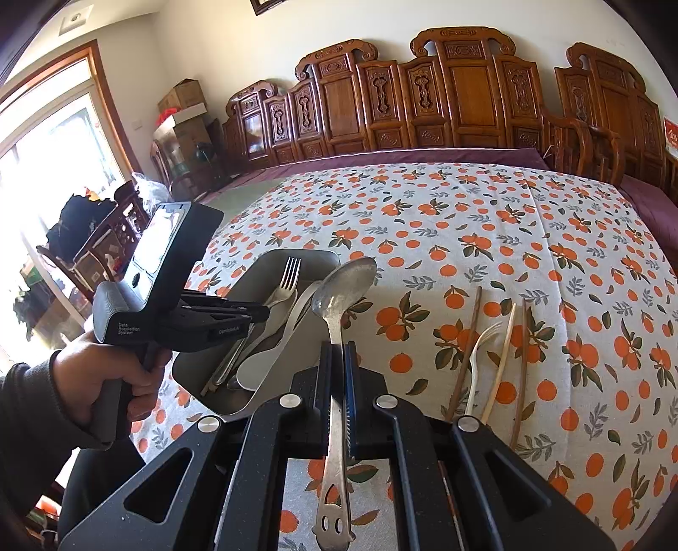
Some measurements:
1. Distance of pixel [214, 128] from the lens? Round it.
The depth is 168 cm.
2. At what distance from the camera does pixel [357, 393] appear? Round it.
8 cm from the camera.
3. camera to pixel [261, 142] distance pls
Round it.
Its depth is about 157 cm.
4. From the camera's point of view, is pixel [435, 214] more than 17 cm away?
Yes
